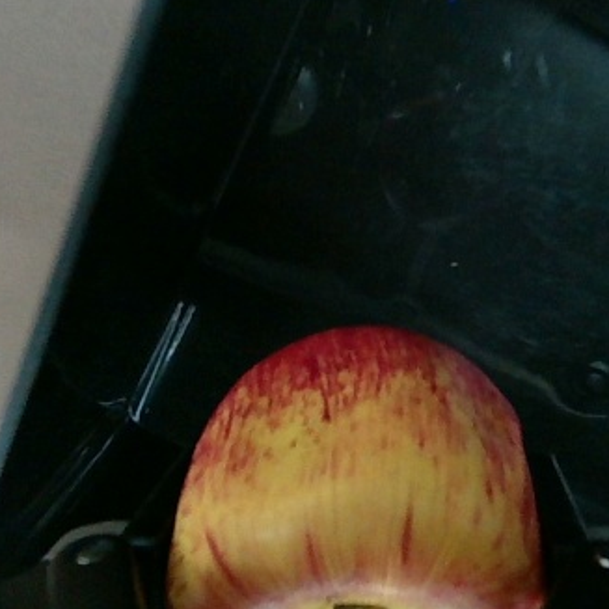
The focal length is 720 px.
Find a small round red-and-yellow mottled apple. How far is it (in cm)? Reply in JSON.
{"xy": [356, 531], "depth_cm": 10.6}
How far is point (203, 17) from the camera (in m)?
0.149
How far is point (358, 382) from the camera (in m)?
0.126
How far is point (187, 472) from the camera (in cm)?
13.8
